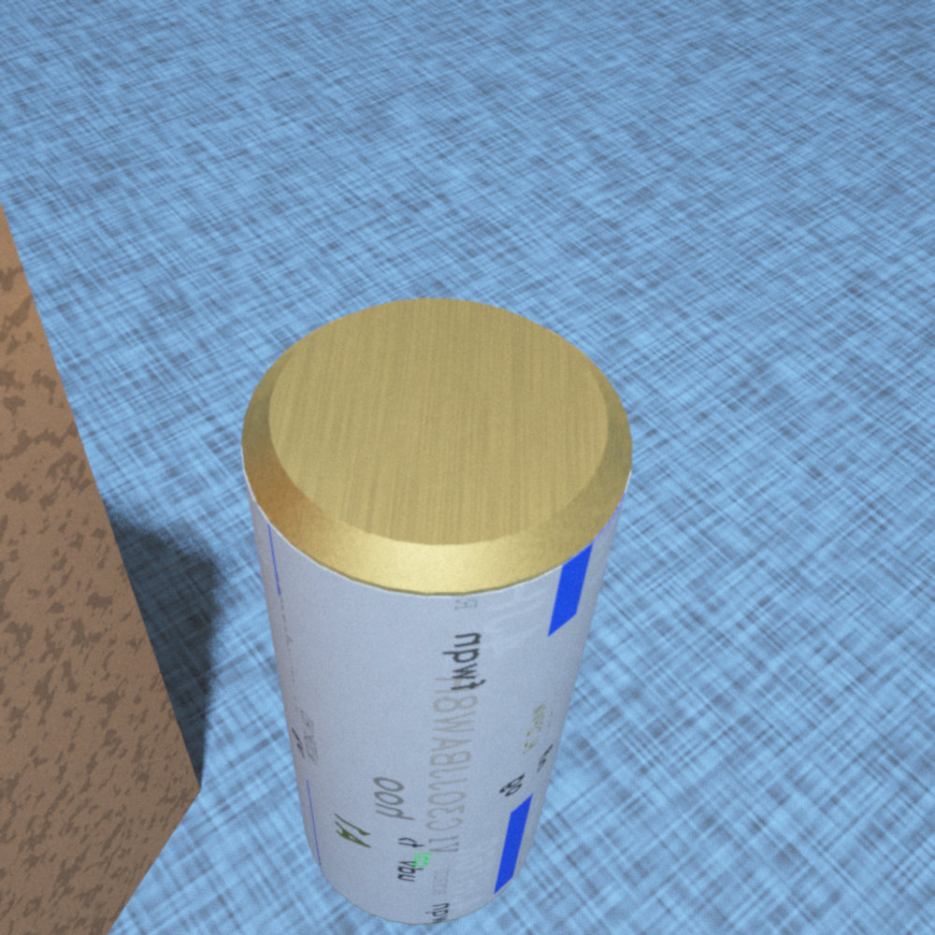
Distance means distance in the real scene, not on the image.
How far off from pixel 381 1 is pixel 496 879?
41.0cm

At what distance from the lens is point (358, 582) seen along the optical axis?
128 mm

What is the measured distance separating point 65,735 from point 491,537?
9.3 cm

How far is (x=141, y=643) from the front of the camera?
190mm

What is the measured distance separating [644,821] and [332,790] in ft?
0.302

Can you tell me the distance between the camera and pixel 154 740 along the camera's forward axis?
0.210m

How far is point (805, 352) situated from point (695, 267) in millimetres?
52

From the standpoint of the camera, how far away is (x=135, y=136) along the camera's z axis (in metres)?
0.411

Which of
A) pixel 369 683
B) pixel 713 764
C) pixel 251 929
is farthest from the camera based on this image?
pixel 713 764

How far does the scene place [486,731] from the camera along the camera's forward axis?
0.158 metres

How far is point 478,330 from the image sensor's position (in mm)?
151

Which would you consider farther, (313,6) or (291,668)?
(313,6)

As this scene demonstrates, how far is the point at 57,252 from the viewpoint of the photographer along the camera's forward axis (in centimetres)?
36.4

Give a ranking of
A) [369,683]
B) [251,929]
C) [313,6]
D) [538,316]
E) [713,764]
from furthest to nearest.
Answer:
[313,6], [538,316], [713,764], [251,929], [369,683]

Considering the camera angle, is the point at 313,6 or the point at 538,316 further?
the point at 313,6

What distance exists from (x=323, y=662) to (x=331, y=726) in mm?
19

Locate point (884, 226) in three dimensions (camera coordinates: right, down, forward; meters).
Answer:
(0.157, -0.091, 0.398)

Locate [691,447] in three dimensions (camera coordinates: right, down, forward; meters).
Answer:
(0.068, -0.006, 0.320)

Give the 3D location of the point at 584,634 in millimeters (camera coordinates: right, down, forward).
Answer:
(18, 25, 161)

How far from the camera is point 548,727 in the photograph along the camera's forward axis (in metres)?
0.173

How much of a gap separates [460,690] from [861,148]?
36.6cm

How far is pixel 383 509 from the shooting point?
0.130m

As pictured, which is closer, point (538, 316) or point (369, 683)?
point (369, 683)
